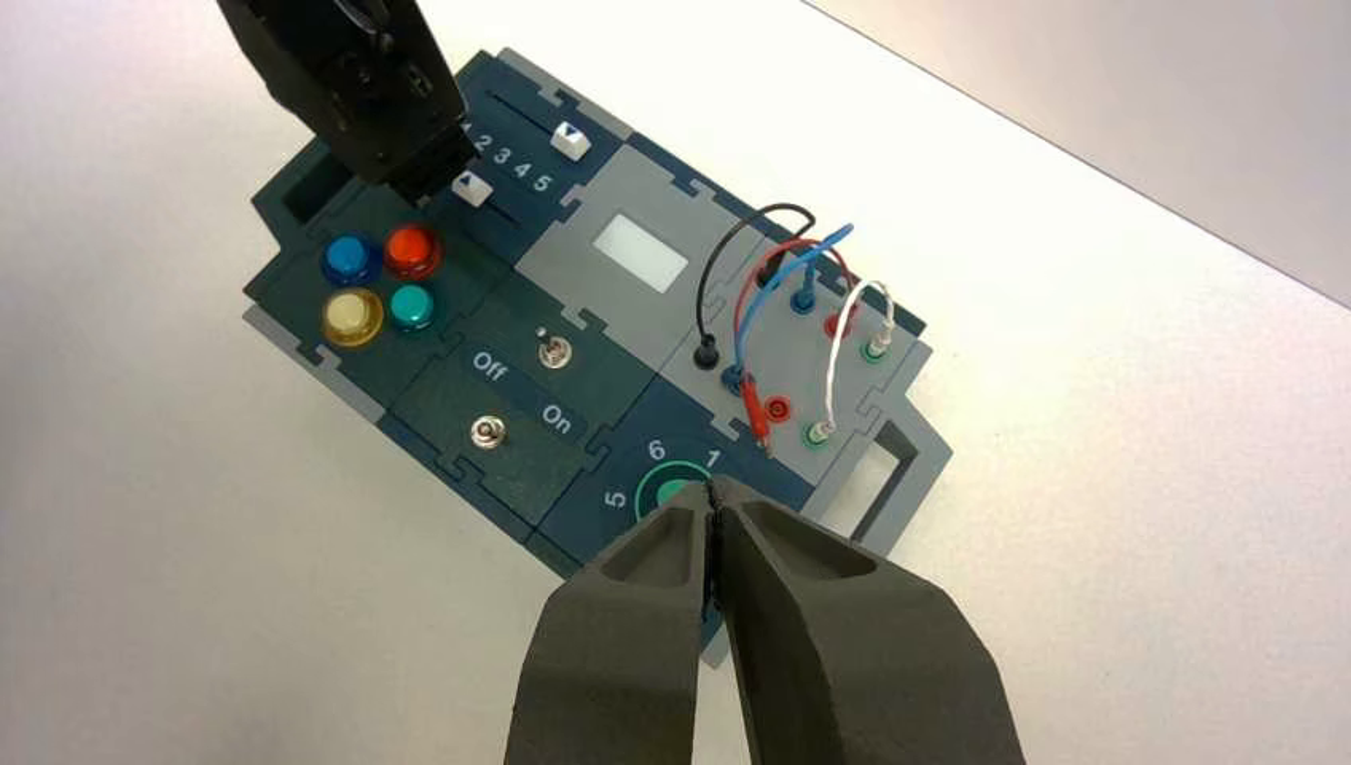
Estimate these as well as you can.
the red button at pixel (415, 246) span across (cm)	3
